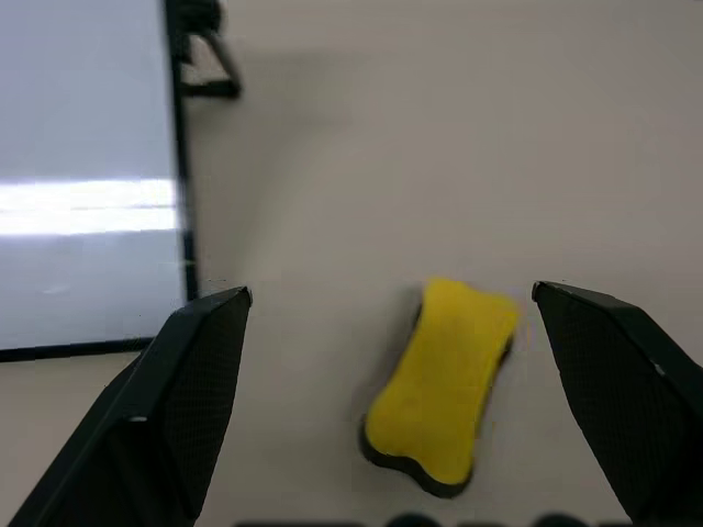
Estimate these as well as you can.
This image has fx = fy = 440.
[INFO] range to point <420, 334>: 157 millimetres
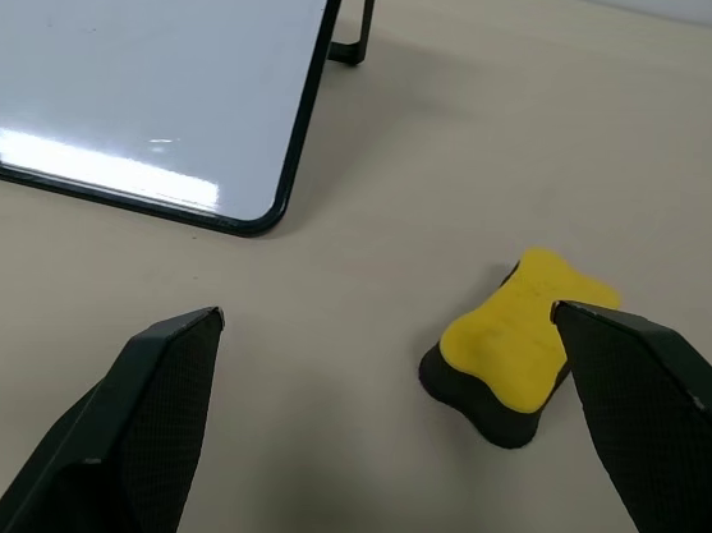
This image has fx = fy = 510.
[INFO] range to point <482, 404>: 143 millimetres
